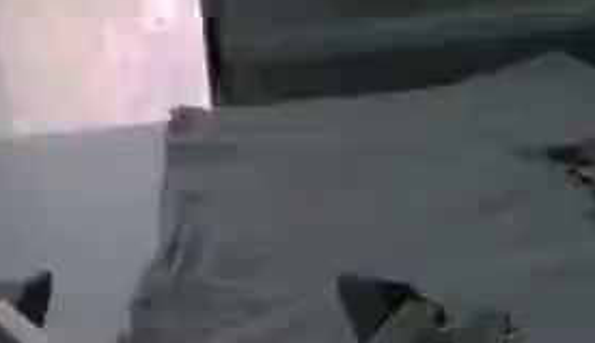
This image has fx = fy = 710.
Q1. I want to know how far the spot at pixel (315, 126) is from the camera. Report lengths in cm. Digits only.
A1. 61.2

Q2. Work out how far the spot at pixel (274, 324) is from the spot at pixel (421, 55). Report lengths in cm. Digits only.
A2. 128.1

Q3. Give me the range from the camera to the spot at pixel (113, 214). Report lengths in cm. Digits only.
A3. 48.2

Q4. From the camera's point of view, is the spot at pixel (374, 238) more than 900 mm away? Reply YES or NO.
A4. NO

